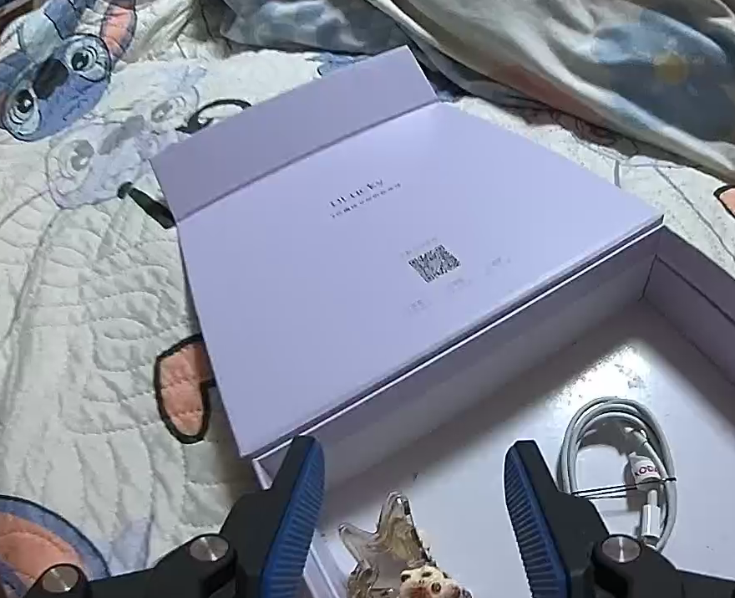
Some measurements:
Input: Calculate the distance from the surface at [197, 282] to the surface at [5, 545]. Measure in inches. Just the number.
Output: 7.4
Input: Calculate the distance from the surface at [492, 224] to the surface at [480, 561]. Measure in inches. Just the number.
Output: 6.2
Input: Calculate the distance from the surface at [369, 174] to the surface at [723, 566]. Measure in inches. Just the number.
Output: 11.5
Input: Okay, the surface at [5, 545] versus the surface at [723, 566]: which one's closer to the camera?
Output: surface at [723, 566]
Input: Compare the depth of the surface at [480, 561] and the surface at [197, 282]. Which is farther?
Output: surface at [197, 282]
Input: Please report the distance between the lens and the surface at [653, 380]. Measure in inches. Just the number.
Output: 8.9
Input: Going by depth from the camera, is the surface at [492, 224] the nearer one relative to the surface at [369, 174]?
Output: Yes.
